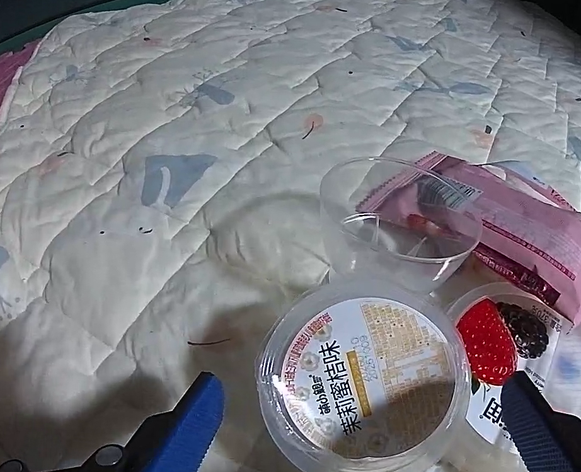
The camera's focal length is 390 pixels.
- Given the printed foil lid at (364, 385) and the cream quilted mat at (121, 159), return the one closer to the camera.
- The printed foil lid is in front.
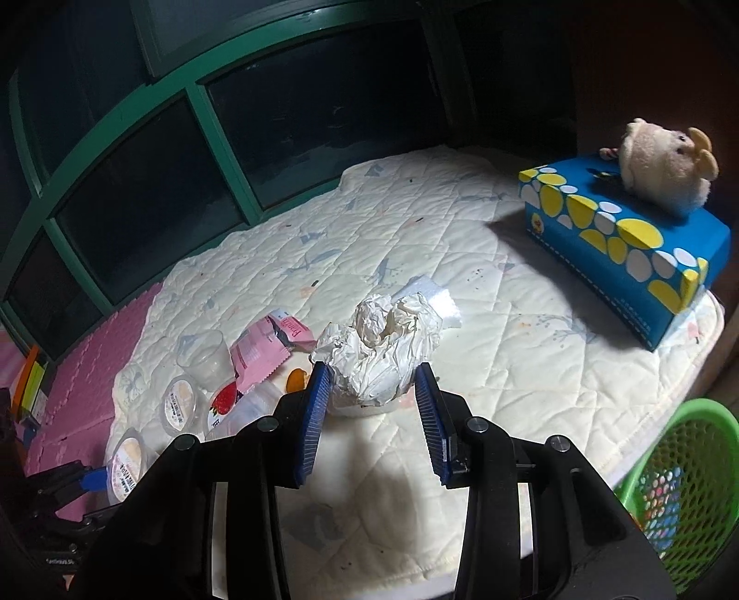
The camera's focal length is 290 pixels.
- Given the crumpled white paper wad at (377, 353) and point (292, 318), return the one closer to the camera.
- The crumpled white paper wad at (377, 353) is in front.
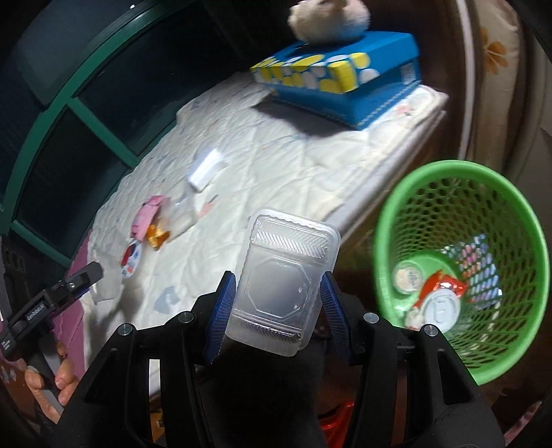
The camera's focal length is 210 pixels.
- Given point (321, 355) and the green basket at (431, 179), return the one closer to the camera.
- The green basket at (431, 179) is in front.
